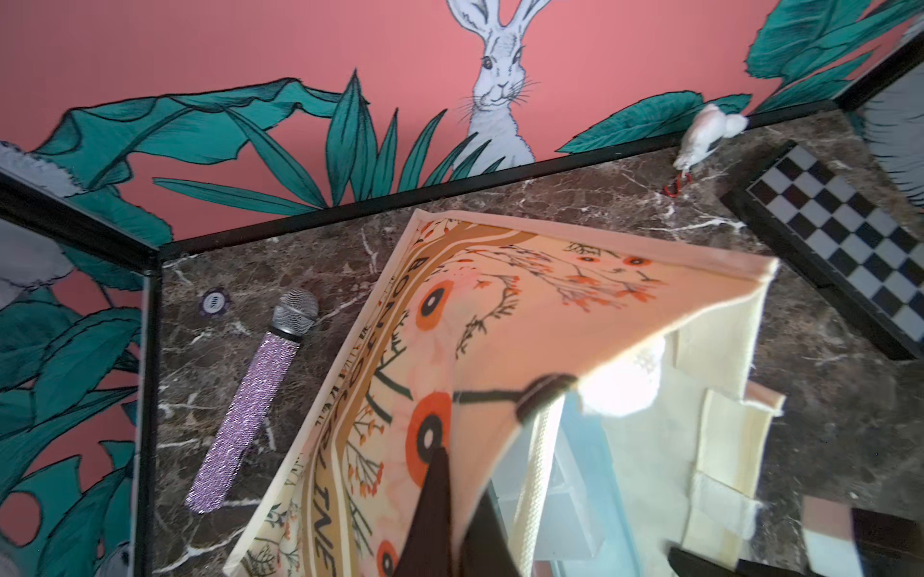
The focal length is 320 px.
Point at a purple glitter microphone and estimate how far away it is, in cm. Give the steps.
Position in the image: (239, 414)
Edge pixels: (235, 394), (268, 410)
Span in pixels = sqrt((268 - 235)^2 + (410 - 394)^2) = 37 px
True span: about 4.0 cm
Depth = focal length * true span / span in pixels = 320 * 4.0 / 37 = 34.6 cm
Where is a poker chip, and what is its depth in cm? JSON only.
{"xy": [215, 301], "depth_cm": 44.2}
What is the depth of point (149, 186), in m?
0.389
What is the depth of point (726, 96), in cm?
51.7
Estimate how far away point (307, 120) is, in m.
0.366
